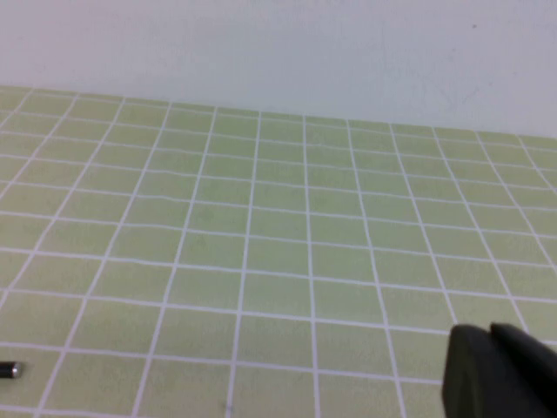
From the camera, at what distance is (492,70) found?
57.2cm

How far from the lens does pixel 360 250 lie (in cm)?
42.6

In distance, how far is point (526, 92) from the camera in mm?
587

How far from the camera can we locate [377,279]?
401 millimetres

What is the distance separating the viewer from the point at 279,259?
40.5 centimetres

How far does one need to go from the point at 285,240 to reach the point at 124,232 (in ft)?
0.41

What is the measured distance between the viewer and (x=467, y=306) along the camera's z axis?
39.1 centimetres

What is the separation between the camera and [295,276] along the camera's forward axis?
391 mm

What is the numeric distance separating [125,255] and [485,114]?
1.436ft

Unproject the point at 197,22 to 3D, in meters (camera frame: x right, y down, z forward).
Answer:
(-0.078, -0.202, 0.552)

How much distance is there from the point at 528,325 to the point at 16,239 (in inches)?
14.64

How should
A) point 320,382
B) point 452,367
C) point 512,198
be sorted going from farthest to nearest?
1. point 512,198
2. point 320,382
3. point 452,367

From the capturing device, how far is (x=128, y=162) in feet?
1.57

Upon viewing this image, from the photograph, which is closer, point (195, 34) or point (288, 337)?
point (288, 337)

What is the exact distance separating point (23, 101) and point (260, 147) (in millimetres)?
245

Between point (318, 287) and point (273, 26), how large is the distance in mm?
303

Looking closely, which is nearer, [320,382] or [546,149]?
[320,382]

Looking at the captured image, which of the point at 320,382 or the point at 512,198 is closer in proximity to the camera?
the point at 320,382

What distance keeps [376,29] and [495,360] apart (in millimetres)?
506

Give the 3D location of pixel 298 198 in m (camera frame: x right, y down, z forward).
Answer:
(0.024, -0.014, 0.472)

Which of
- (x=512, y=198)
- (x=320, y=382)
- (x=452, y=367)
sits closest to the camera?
(x=452, y=367)

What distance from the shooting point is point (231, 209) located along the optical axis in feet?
1.47

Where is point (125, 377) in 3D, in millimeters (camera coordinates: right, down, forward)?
(-84, 94, 306)
